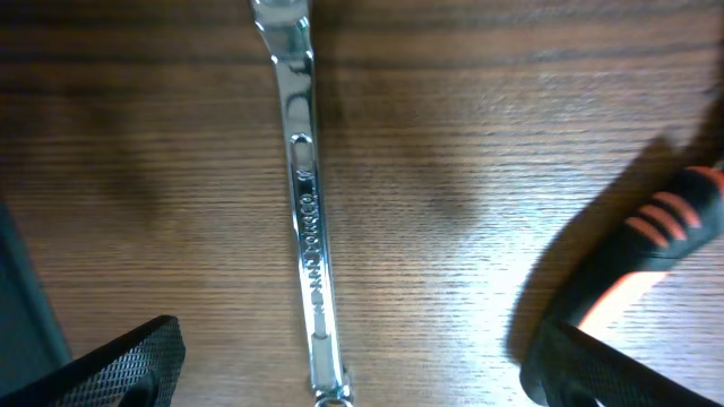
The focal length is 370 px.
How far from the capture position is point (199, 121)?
0.111 m

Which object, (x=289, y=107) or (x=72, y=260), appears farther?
(x=72, y=260)

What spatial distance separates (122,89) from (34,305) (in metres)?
0.091

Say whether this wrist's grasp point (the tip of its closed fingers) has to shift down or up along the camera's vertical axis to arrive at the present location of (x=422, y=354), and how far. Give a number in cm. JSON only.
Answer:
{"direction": "down", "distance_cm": 2.3}

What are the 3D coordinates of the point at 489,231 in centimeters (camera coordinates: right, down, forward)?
(4.3, 0.9, 12.0)

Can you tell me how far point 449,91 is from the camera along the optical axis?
0.344 feet

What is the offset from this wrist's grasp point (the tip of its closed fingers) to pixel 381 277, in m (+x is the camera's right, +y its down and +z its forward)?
(0.008, -0.009, 0.034)

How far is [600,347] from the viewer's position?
7.5cm

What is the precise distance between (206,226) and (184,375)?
0.233 feet

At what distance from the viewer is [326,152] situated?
0.113 m

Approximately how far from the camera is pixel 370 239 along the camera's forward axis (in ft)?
0.404

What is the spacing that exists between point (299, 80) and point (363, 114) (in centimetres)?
2.1

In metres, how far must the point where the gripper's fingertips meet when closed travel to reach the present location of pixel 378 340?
0.048

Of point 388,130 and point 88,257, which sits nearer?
point 388,130

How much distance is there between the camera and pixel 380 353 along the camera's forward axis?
141 millimetres

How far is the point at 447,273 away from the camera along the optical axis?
0.126 metres

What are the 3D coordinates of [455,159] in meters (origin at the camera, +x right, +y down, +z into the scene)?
(0.029, -0.013, 0.112)

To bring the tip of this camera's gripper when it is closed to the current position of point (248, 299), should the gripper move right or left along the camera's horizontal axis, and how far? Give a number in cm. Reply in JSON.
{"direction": "left", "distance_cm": 4.0}

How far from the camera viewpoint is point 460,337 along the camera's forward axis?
0.136 m

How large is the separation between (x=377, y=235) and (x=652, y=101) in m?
0.089

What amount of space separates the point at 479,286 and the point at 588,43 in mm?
81

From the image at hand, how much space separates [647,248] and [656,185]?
0.073 feet

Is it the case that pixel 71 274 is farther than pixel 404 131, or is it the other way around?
pixel 71 274

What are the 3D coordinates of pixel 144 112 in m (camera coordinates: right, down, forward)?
(-0.065, -0.027, 0.111)

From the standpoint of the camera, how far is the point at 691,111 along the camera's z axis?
0.341ft
